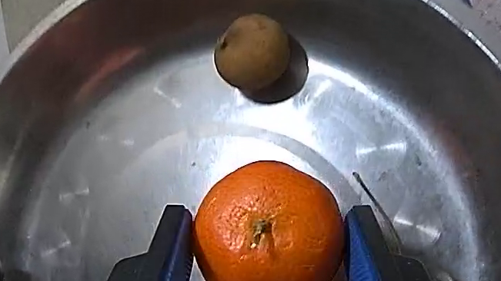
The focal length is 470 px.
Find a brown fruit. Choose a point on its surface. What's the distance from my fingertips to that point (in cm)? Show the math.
Where the fingertips would meet: pixel (266, 227), depth: about 12.9 cm
Brown fruit: pixel (255, 50), depth: about 15.9 cm
Forward = object depth - fingertip depth = 15.9 - 12.9 = 3.0 cm
Right of the fingertips: about -0.4 cm
Down from the fingertips: about -5.3 cm
Distance = sqrt(forward^2 + right^2 + down^2) = sqrt(3.0^2 + (-0.4)^2 + (-5.3)^2) = 6.1 cm
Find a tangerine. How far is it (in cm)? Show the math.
Location: (267, 226)
Opposite edges: (195, 236), (344, 236)
Size in the image = 344 - 195 = 149 px
True size: about 3.7 cm
Depth = focal length * true size / size in the image = 470 * 3.7 / 149 = 11.7 cm
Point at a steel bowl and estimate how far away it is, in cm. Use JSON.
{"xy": [109, 119], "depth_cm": 19.0}
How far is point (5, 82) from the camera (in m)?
0.18
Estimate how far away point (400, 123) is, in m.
0.15
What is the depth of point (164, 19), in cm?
18.2
